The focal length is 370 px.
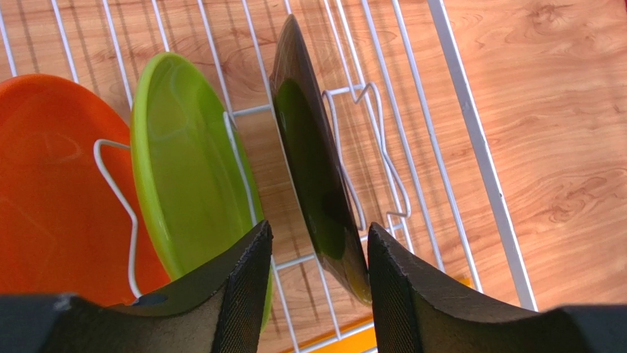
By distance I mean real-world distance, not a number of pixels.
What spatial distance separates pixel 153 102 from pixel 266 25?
0.583 ft

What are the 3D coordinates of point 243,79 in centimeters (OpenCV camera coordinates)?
(-5.4, -7.4, 28.5)

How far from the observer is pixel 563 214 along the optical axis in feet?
1.121

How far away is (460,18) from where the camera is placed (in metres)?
0.338

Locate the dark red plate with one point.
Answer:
(311, 171)

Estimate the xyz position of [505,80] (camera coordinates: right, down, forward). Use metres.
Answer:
(0.181, -0.090, 0.342)

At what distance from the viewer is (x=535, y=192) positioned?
1.104 ft

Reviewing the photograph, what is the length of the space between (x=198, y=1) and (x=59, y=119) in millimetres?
159

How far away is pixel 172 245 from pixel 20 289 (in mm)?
53

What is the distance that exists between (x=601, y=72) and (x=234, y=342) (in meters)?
0.453

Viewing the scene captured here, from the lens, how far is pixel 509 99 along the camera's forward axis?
0.341 meters

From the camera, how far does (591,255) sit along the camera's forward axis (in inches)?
13.54

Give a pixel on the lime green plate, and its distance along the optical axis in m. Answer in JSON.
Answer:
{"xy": [183, 163], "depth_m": 0.152}

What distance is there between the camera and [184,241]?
134mm

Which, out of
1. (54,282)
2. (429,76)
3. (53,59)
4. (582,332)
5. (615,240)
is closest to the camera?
(582,332)

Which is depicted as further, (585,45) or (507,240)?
(585,45)

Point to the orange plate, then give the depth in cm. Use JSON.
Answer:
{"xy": [30, 188], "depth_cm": 14.3}

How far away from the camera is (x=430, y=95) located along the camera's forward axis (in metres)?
0.322

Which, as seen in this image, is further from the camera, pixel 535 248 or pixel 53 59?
pixel 535 248

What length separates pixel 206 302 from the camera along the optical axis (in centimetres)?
7.1
